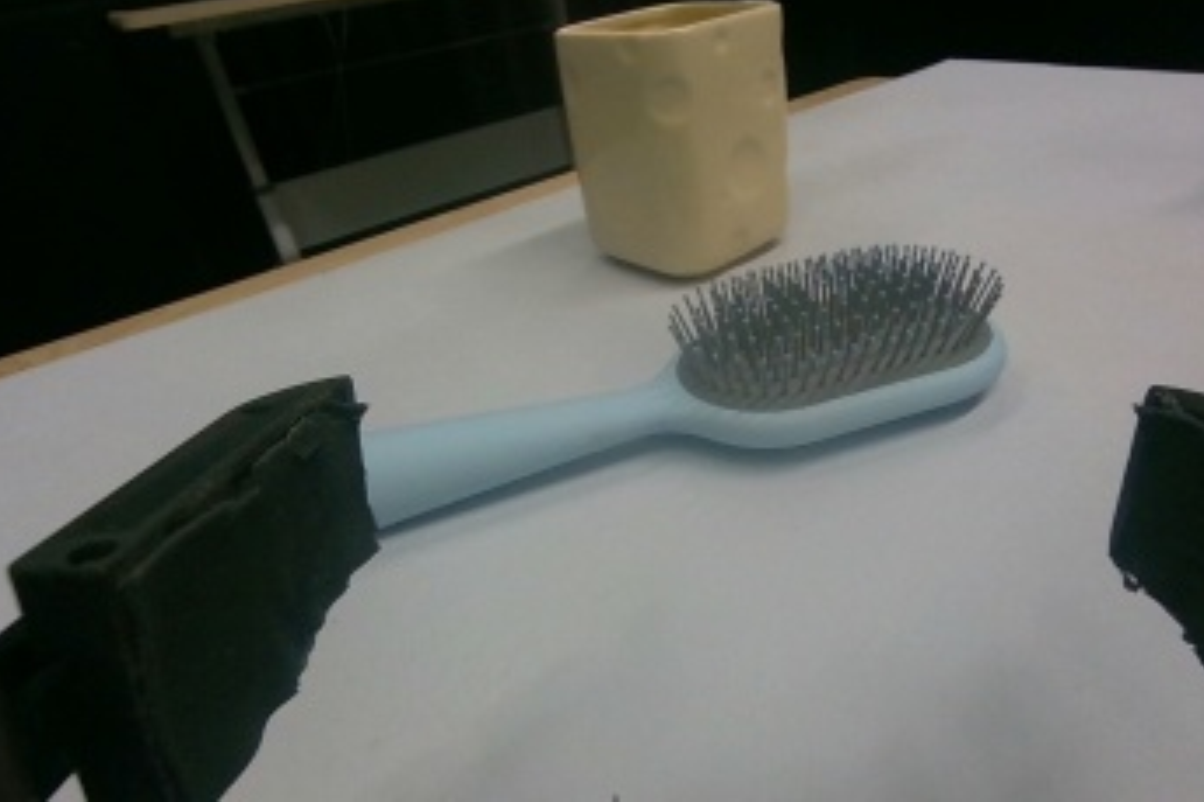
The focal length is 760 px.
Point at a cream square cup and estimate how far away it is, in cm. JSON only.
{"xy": [670, 68], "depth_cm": 30.6}
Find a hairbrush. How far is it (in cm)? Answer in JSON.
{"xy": [841, 341], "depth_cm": 24.1}
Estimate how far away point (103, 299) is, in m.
1.500
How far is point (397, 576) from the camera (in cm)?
21.8
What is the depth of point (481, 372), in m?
0.313
